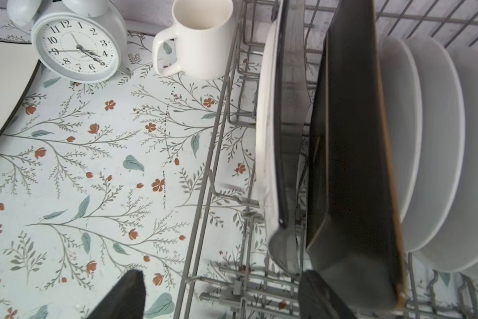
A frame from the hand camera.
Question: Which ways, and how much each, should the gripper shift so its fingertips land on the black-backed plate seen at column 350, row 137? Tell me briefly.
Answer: The move is 6.6 cm to the right, 3.3 cm up and 5.5 cm forward.

